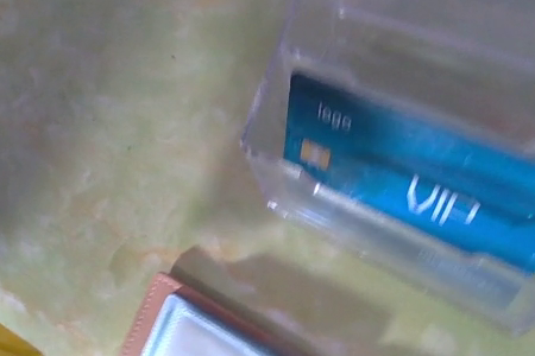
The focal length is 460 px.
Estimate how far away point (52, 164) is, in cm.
24.4
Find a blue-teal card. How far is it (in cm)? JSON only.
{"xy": [502, 205], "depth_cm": 12.7}
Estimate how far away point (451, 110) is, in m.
0.168
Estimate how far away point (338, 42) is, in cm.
18.6
